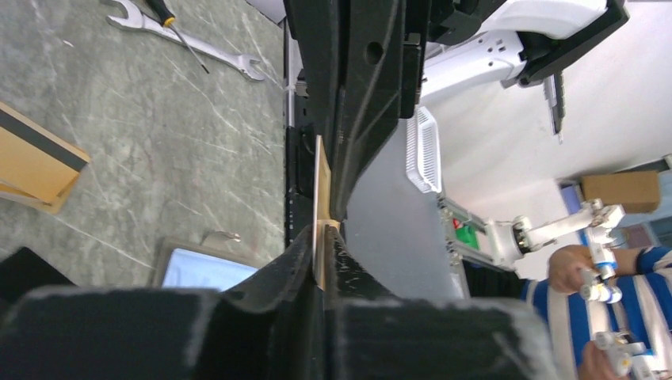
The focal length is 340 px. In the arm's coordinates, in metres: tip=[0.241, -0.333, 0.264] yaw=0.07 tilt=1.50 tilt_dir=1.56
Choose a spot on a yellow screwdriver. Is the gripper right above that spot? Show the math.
Yellow screwdriver: at (164, 16)
Where the gripper would land: (128, 320)
Offset right in the image ≈ -0.078 m (measured in the arm's xy plane; from this camera angle, the point appears right of the landing spot)
Offset up in the image ≈ 0.354 m
Image right, in the arm's axes = (cos(yaw), sin(yaw)) = (cos(0.07), sin(0.07)) = (0.998, 0.070)
Image up, in the arm's axes = (-sin(yaw), cos(yaw)) = (-0.070, 0.998)
Move = offset right × image right + offset up × image up = -0.078 × (0.998, 0.070) + 0.354 × (-0.070, 0.998) = (-0.103, 0.348) m
Goal = tip + move = (0.241, -0.333) + (-0.103, 0.348) = (0.138, 0.015) m
Distance to move = √((-0.103)² + 0.348²) = 0.363 m
Lined up (within 0.02 m)? 0.363 ≥ 0.02, so no
